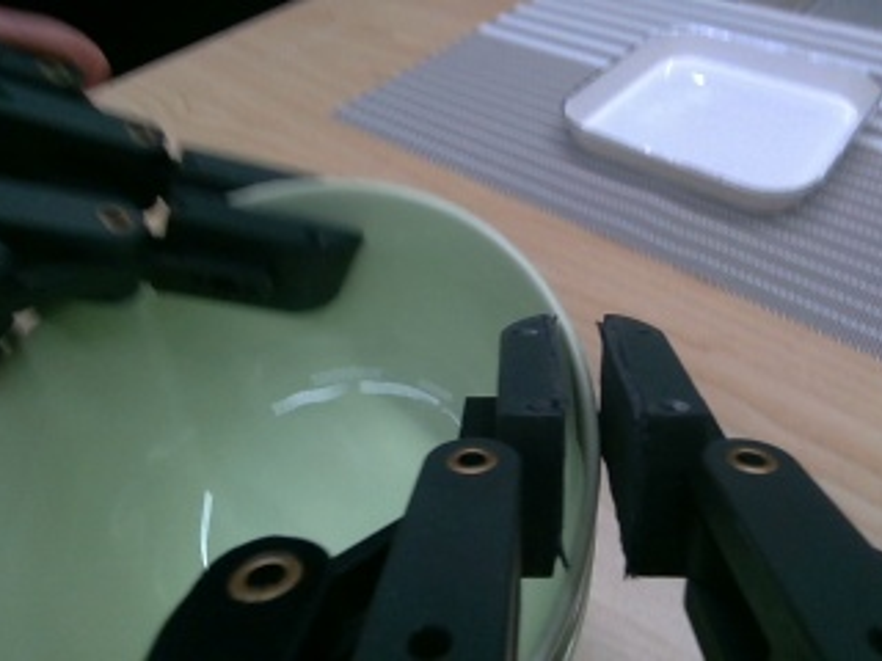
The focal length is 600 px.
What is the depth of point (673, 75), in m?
0.39
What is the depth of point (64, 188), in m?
0.13
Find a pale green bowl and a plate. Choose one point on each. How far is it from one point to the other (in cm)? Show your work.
Pale green bowl: pixel (191, 425), depth ≈ 14.1 cm
Plate: pixel (726, 111), depth ≈ 36.0 cm
Gap across the image ≈ 25.3 cm
Depth gap = 36.0 - 14.1 = 21.9 cm
Total distance = √(gap across the image² + depth gap²) = √(25.3² + 21.9²) = 33.5 cm
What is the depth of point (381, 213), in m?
0.13
